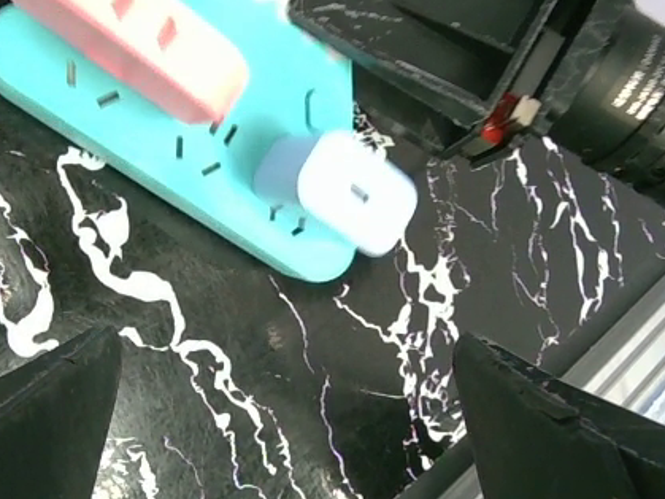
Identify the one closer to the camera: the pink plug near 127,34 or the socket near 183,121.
The pink plug
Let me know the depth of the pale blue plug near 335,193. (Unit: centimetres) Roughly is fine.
Roughly 21cm
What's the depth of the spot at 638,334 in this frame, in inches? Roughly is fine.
Roughly 19in
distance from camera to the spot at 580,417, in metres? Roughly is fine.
Roughly 0.09m
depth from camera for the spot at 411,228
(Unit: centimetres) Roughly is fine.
Roughly 33cm
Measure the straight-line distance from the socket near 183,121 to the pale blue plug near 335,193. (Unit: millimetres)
Roughly 58mm
